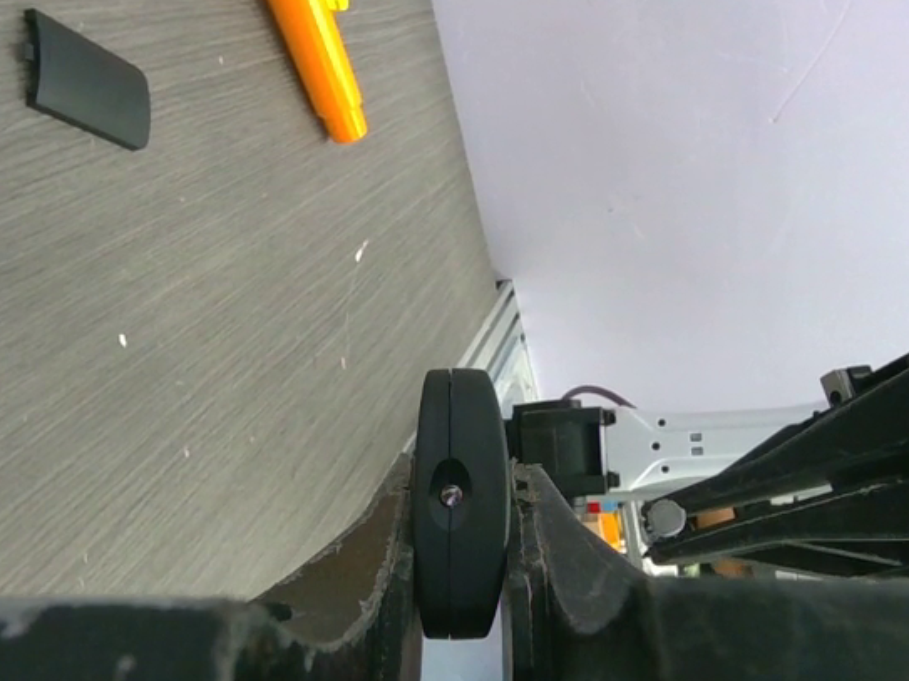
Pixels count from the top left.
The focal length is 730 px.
[request] In the real world, how long is the small black cover at x=86, y=82? In meters, please. A rough figure will do. Return JSON.
[reply] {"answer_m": 0.05}
